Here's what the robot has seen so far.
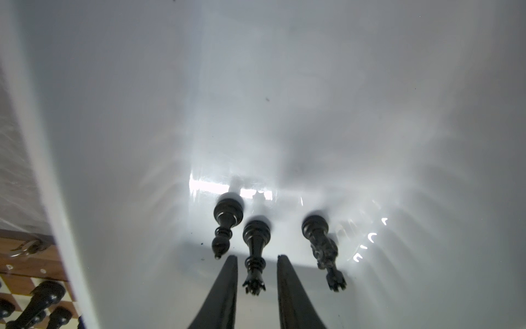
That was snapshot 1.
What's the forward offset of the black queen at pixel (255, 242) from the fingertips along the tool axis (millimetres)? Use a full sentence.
Along the tool axis, the black queen at pixel (255, 242) sits beyond the tool tip by 24 mm.
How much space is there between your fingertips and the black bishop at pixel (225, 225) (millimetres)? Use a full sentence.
The distance from the fingertips to the black bishop at pixel (225, 225) is 30 mm.
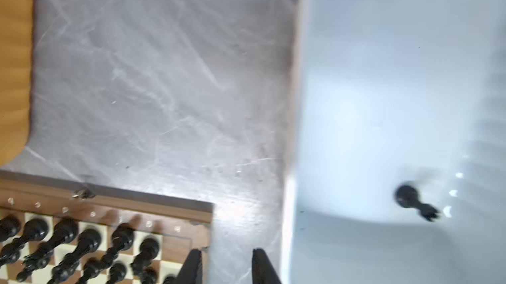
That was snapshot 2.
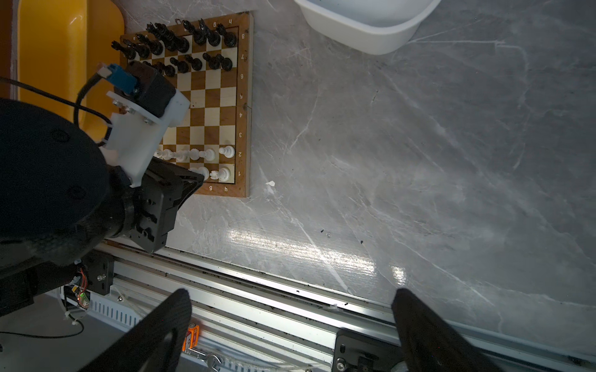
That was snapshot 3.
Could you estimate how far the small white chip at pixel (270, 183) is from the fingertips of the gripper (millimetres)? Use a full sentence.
Measured at the fingertips, my distance to the small white chip at pixel (270, 183) is 212 mm.
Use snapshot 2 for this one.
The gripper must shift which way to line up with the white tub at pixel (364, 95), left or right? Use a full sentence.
To line up with the white tub at pixel (364, 95), the gripper must shift right.
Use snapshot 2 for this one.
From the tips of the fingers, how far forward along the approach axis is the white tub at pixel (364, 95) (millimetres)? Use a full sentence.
The approach-axis offset between the TCP and the white tub at pixel (364, 95) is 104 mm.
